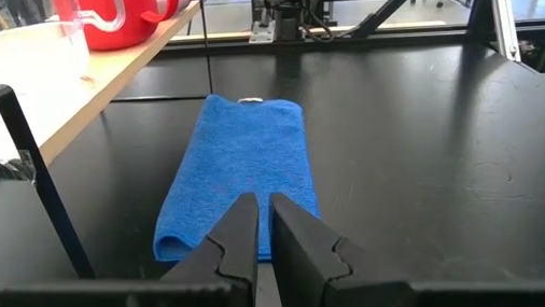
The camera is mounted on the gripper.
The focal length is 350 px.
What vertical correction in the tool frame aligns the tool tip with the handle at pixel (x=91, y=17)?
Up 59mm.
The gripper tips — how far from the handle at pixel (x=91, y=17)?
Approximately 169mm.
